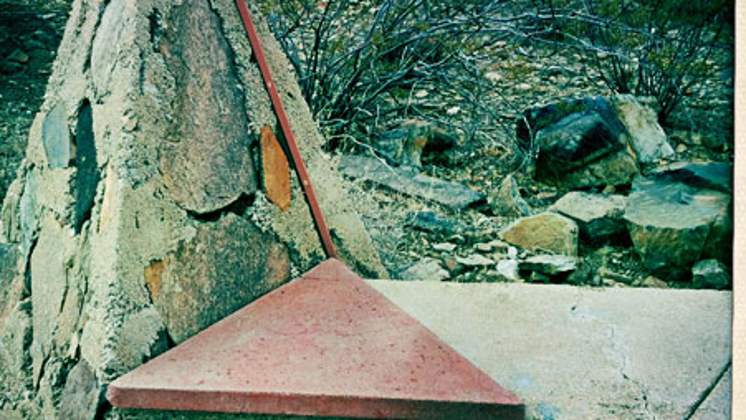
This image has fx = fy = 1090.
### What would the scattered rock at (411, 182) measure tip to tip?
0.37 metres

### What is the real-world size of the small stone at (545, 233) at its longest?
0.17 metres

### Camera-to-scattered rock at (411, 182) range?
2.74 metres

